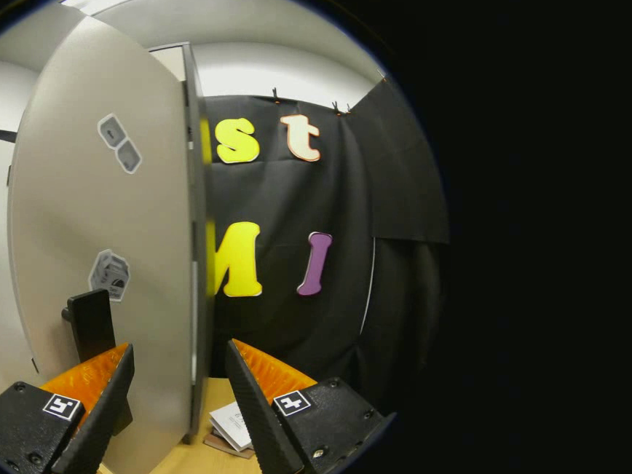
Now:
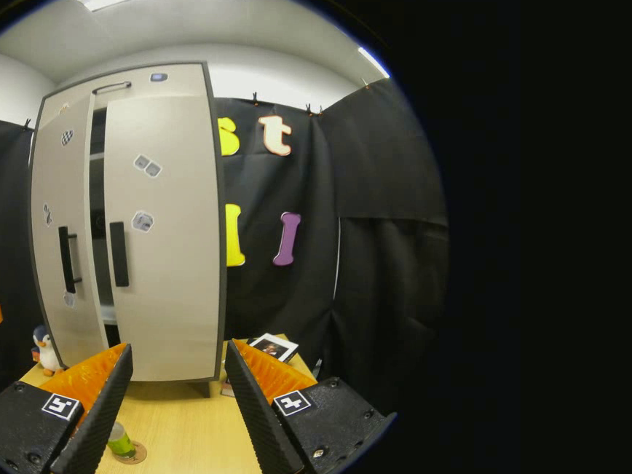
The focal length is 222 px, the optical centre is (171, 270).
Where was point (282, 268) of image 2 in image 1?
[306, 298]
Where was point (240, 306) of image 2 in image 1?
[253, 340]
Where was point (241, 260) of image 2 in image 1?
[257, 289]
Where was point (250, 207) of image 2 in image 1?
[271, 225]
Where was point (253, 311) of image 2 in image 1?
[267, 345]
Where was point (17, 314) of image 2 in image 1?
hidden
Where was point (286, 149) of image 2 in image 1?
[314, 154]
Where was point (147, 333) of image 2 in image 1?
hidden
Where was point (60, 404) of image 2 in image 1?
on the gripper
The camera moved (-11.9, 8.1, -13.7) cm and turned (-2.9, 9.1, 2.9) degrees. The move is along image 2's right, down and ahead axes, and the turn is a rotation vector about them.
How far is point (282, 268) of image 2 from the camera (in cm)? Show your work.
In image 1: (306, 298)
Lens distortion: too large to triangulate
Estimated depth ~ 100.3 cm
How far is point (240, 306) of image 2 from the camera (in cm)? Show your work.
In image 1: (253, 340)
Lens distortion: too large to triangulate
Estimated depth ~ 106.5 cm
